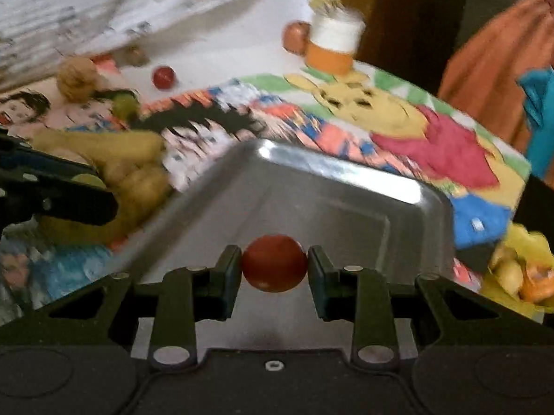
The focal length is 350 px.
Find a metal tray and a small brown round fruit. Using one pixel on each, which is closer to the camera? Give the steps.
Metal tray: pixel (372, 218), depth ≈ 27.0 cm
Small brown round fruit: pixel (274, 262), depth ≈ 13.8 cm
Comparison: 13.8 < 27.0
Closer to the camera: small brown round fruit
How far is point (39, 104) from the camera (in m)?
0.35
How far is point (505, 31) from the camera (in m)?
0.54
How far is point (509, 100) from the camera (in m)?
0.58
